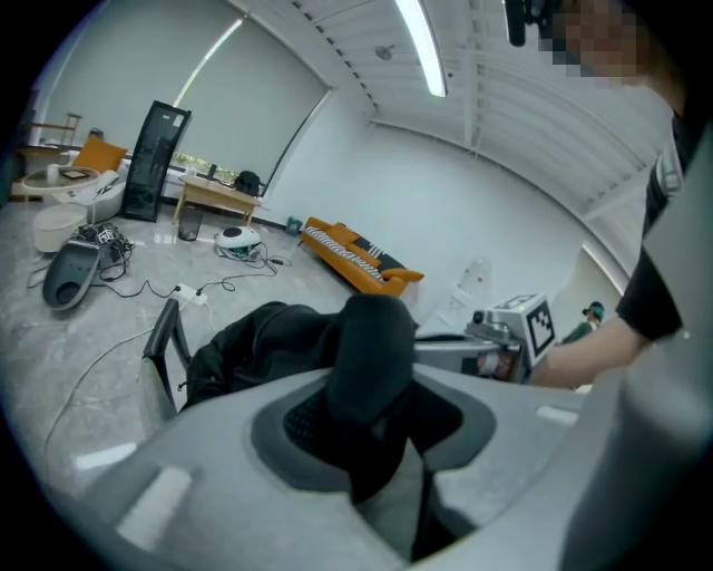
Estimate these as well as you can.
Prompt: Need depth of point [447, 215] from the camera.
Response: approximately 2.11m

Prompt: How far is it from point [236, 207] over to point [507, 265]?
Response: approximately 3.28m

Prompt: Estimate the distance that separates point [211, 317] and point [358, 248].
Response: approximately 2.07m

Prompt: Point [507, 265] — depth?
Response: approximately 1.79m

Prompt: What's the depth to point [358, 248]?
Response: approximately 2.54m

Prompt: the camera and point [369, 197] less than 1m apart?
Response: no

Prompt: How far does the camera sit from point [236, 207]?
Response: approximately 1.47m

